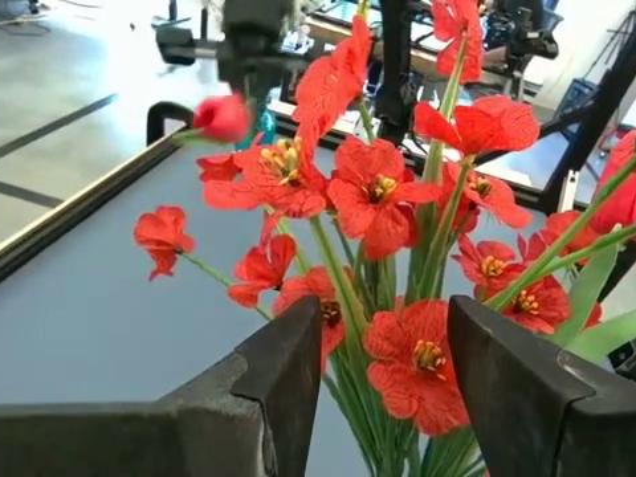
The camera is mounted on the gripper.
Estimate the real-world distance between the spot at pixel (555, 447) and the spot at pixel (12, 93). around 311.3 cm
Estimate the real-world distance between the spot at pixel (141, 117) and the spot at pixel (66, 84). around 56.5 cm
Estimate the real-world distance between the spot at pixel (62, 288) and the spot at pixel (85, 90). around 270.7 cm
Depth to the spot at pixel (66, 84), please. around 274.3 cm
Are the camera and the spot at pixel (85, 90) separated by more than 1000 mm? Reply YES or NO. YES
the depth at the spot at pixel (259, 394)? around 6.1 cm
